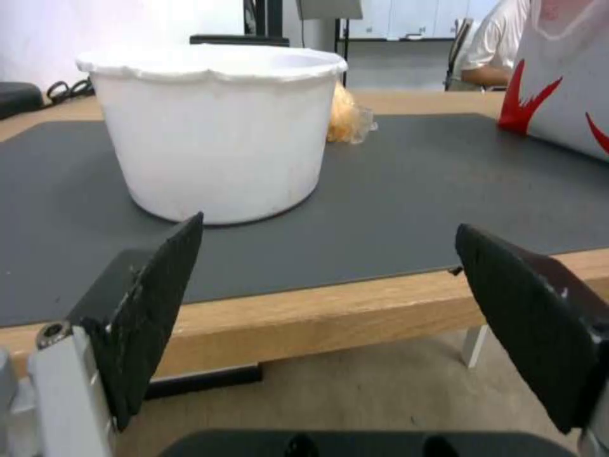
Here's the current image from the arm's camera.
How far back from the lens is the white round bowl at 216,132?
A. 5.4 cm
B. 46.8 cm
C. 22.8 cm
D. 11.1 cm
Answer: C. 22.8 cm
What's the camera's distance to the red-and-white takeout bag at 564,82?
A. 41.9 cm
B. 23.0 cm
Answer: A. 41.9 cm
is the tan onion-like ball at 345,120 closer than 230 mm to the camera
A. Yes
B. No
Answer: B. No
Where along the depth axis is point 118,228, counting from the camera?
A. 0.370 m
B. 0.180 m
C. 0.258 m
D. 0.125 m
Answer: C. 0.258 m
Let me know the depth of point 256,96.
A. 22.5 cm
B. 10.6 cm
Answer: A. 22.5 cm
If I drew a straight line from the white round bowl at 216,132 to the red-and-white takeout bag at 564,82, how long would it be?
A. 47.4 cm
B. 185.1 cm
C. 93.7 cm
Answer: A. 47.4 cm
